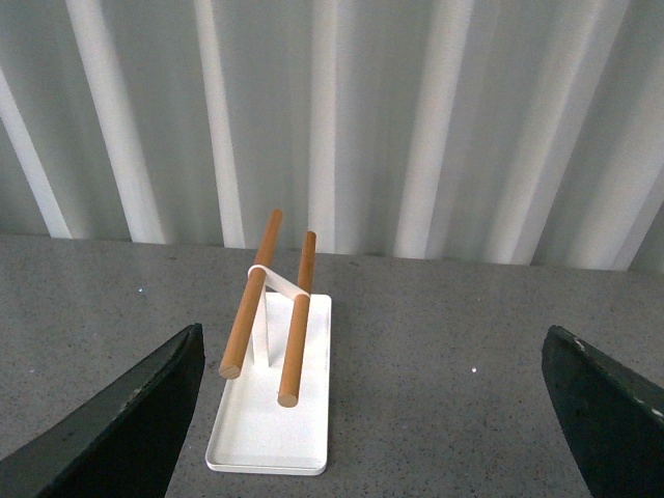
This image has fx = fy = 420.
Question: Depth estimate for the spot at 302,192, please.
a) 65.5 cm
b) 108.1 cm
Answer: a

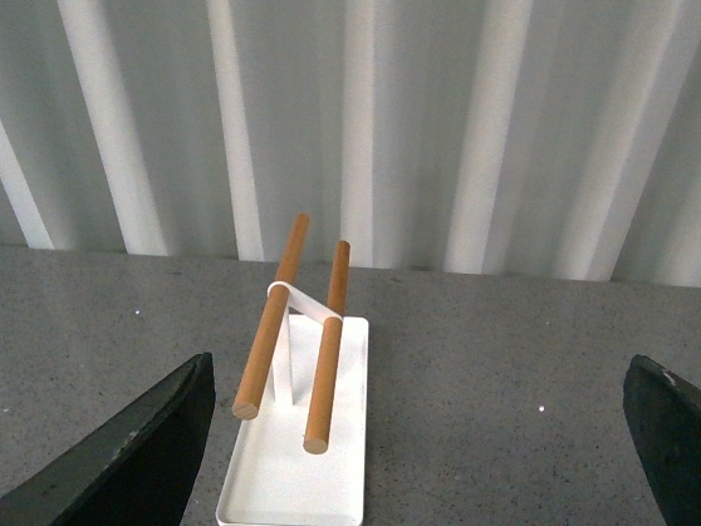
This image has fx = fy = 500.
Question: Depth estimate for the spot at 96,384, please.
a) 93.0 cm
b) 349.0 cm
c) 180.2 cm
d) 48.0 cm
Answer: d

